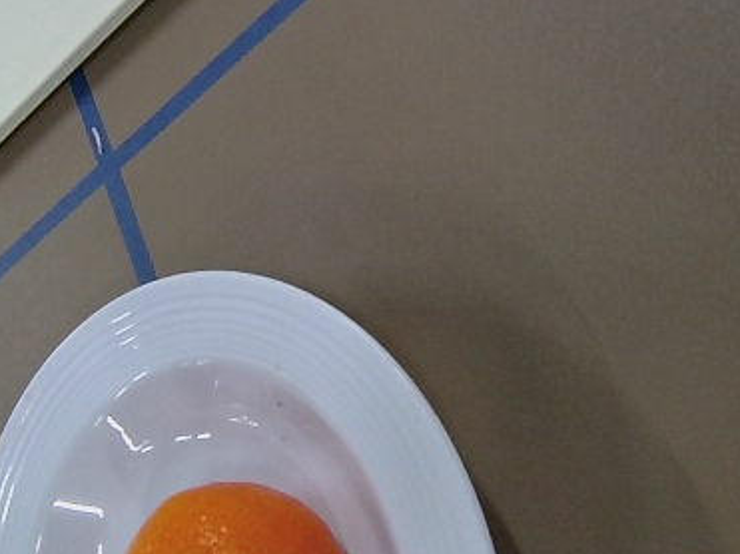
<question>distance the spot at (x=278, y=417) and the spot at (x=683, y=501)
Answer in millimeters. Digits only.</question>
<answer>125</answer>
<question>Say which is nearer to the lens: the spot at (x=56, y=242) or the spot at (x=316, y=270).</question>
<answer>spot at (x=316, y=270)</answer>
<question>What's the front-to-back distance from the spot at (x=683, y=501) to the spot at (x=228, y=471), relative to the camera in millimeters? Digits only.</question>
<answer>68</answer>
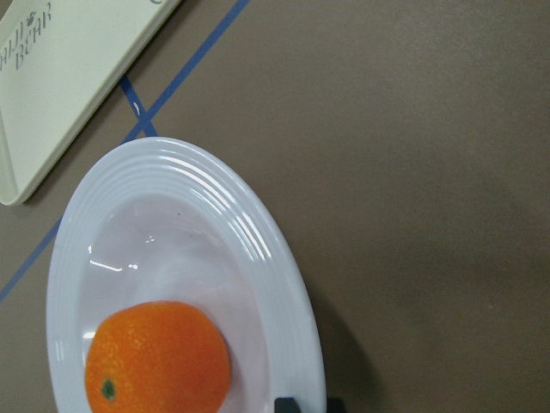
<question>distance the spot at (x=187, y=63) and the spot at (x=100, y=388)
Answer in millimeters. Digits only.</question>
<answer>228</answer>
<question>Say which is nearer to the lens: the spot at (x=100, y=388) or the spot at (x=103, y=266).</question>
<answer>spot at (x=100, y=388)</answer>
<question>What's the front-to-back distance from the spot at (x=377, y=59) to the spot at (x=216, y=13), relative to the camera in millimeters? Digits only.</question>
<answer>78</answer>
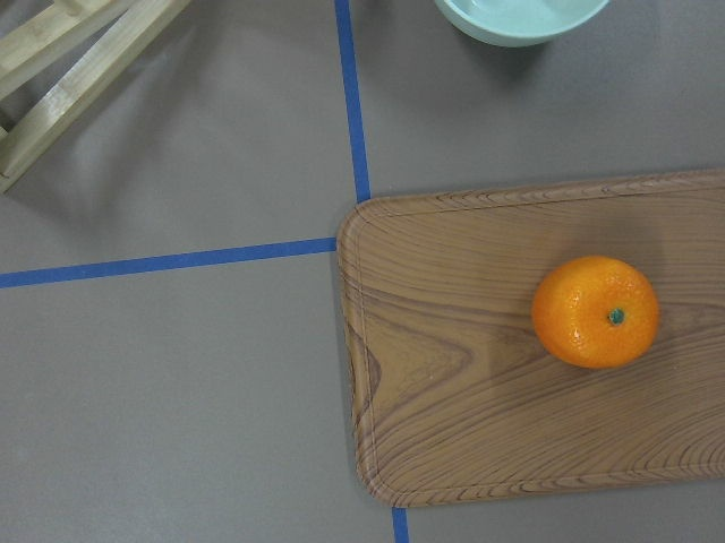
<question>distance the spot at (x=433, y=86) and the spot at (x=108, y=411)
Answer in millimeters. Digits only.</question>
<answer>328</answer>
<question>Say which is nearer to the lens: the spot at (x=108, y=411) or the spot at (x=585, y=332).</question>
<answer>spot at (x=585, y=332)</answer>
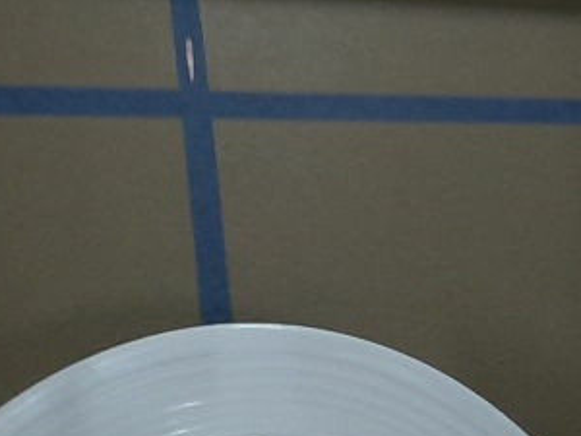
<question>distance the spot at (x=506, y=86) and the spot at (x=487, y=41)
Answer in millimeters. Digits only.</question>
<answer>19</answer>
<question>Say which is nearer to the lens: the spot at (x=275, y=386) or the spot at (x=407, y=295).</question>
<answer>spot at (x=275, y=386)</answer>
